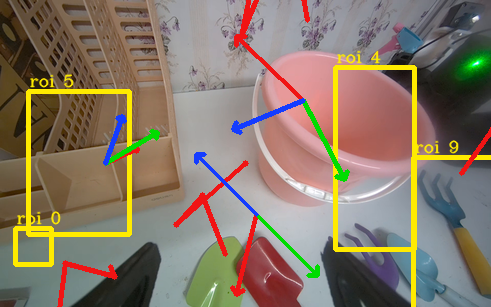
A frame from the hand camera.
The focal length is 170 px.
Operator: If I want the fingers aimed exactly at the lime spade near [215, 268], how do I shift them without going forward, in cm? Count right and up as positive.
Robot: (-3.9, -16.6)
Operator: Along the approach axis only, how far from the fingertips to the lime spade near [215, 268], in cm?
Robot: 8.9
